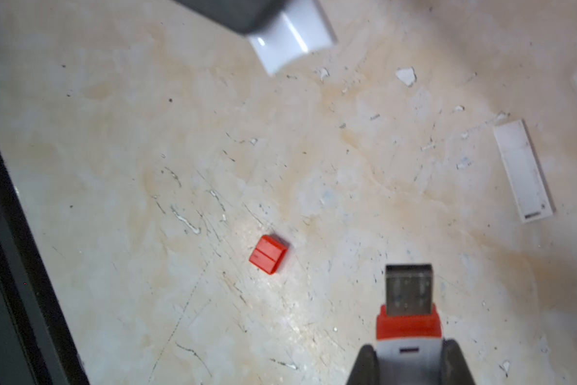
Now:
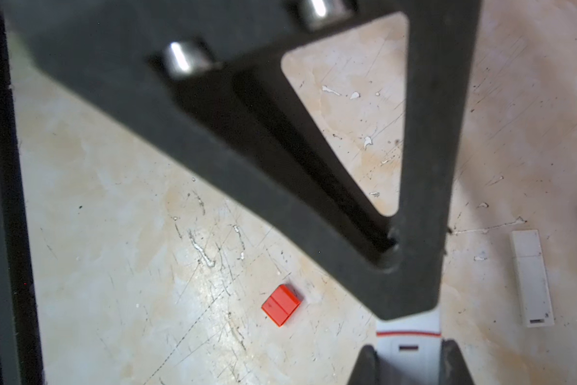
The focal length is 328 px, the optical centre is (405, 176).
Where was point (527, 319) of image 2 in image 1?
[522, 215]
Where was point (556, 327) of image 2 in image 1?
[556, 217]
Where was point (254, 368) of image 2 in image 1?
[257, 317]
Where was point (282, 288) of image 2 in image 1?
[266, 239]
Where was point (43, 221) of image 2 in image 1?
[43, 226]
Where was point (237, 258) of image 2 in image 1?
[219, 220]
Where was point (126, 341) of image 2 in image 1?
[139, 315]
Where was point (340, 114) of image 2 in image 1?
[290, 52]
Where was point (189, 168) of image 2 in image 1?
moved
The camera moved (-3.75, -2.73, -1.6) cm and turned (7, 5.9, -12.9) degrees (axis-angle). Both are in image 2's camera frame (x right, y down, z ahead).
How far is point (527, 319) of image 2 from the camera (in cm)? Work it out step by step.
Match in image 1: (522, 215)
Lens distortion: small, but non-square pixels can throw off triangulation
Estimated depth: about 20.5 cm
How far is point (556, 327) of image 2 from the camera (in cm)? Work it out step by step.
Match in image 1: (556, 217)
Lens distortion: small, but non-square pixels can throw off triangulation
Estimated depth: about 21.1 cm
